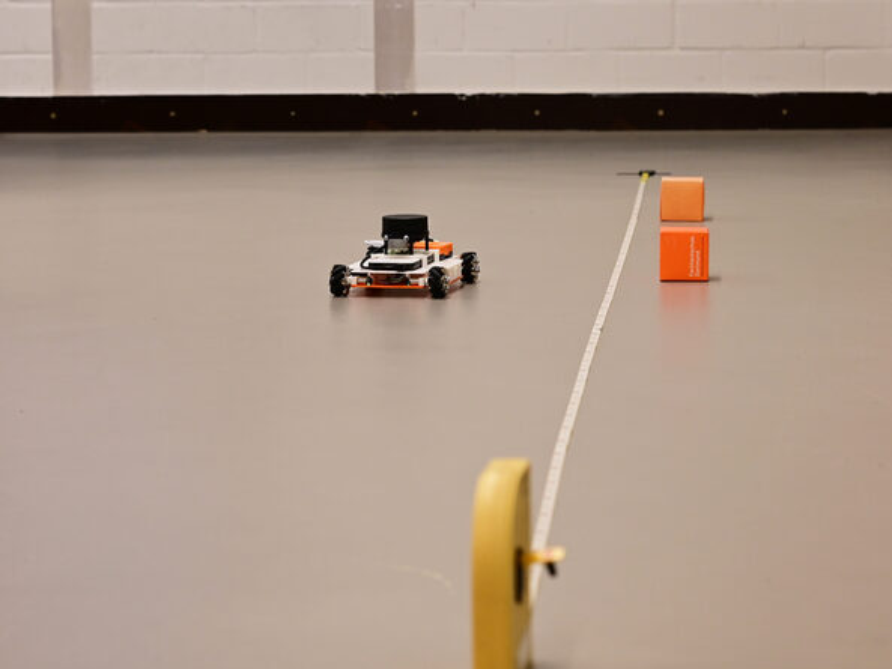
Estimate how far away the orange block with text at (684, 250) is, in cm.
813.2
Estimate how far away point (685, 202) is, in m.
10.212
